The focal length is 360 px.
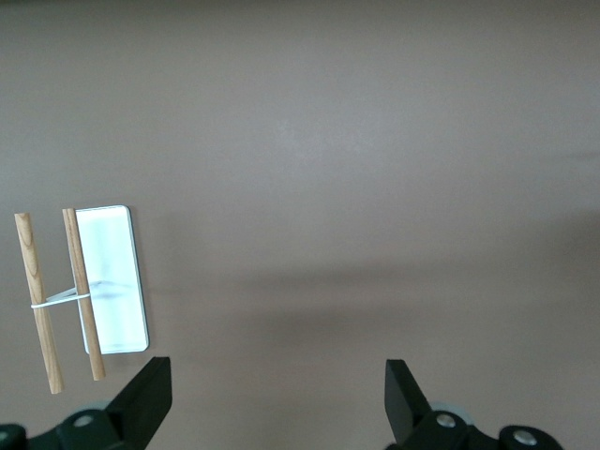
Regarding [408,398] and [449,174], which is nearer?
[408,398]

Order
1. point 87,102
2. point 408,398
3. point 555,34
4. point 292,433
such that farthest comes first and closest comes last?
point 292,433 > point 87,102 > point 555,34 > point 408,398

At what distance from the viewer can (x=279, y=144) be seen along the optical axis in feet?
1.80

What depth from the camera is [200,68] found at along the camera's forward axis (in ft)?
1.78

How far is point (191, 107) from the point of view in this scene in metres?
0.55

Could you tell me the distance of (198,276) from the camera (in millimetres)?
577

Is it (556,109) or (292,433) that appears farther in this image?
(292,433)

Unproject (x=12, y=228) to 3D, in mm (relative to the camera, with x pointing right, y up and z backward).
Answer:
(-474, 1, -588)

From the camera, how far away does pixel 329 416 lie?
588mm

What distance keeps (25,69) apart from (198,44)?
276 millimetres

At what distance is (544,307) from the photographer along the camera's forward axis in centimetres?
54.8

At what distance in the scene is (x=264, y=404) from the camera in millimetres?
593

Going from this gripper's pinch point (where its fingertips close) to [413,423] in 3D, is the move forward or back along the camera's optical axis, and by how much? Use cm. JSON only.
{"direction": "back", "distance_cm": 5.2}

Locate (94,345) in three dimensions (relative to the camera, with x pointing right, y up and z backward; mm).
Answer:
(-286, -160, -494)

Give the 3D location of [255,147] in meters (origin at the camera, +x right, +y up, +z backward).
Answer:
(-0.072, 0.123, -0.551)

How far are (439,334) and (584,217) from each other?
0.27 m

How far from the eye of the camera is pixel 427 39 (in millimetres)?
519

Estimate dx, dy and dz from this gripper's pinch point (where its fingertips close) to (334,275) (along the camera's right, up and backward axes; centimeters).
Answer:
(5.9, -0.9, -39.9)

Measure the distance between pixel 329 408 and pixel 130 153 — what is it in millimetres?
515

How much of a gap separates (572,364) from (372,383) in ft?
1.01

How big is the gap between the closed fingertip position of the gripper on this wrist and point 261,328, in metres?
0.43

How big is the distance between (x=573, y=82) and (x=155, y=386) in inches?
25.15

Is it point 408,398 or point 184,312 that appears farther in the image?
point 184,312

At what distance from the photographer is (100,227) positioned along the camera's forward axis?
1.885 feet

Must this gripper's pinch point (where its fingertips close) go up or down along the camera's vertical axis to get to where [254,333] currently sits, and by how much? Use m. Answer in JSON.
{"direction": "down", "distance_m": 0.105}

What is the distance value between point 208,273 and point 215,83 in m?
0.29

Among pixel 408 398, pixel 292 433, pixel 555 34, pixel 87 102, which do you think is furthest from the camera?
pixel 292 433
